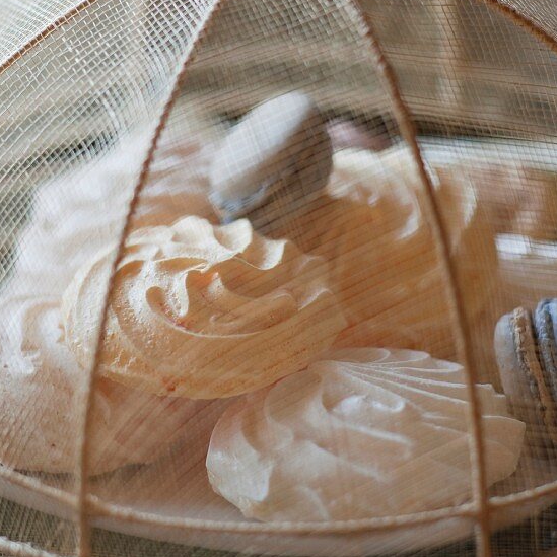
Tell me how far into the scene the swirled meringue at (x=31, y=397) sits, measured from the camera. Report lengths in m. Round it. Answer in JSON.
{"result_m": 0.55}
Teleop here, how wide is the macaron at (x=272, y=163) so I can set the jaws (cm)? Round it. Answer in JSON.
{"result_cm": 4}
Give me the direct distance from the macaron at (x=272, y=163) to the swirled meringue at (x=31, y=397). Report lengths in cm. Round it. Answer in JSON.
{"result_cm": 10}
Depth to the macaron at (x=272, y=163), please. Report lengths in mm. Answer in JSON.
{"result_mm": 567}
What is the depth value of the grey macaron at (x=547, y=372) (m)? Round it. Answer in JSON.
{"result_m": 0.54}
